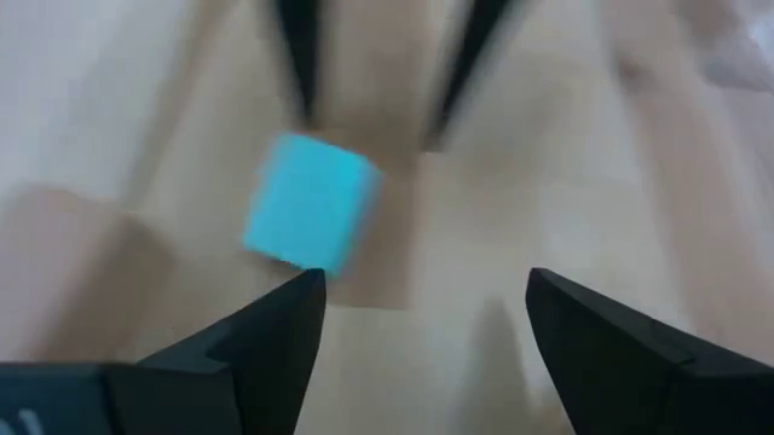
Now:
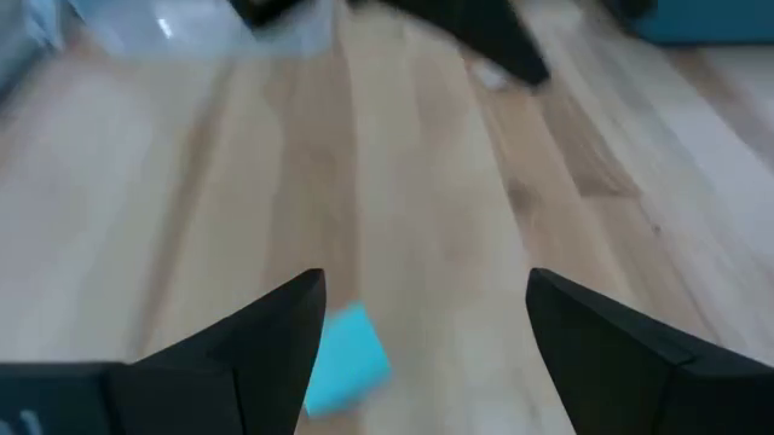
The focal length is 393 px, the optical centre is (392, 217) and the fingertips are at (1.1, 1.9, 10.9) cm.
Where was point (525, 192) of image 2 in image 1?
[639, 71]
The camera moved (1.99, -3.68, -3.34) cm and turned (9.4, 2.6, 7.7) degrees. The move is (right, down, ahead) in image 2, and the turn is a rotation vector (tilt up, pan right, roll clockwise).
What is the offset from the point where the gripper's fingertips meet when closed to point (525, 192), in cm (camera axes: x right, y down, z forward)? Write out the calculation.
In image 1: (639, 71)
Lens distortion: small
Without the rotation = (639, 71) rotated by (-9.4, -2.6, -7.7) degrees = (587, 116)
Parallax in y = 116 - 192 = -76 px
Pixels from centre = 116 - 217 = -101 px
Depth = (focal length * move down - pixels from centre * move ahead) / parallax = (393 * (-3.68) - (-101) * (-3.34)) / (-76) = (-1446.24 - 337.34) / (-76) = -1783.58 / (-76) = 23.5 cm
Right of the camera = (x - centre x) * depth / focal length = (525 - 392) * 23.5 / 393 = 8.0 cm
Down from the camera = (y - centre y) * depth / focal length = (192 - 217) * 23.5 / 393 = -1.5 cm
Offset = (right, down, depth) - fingertips = (8.0, -1.5, 23.5) - (1.1, 1.9, 10.9) = (6.9, -3.4, 12.6) cm
Between the fingers? no
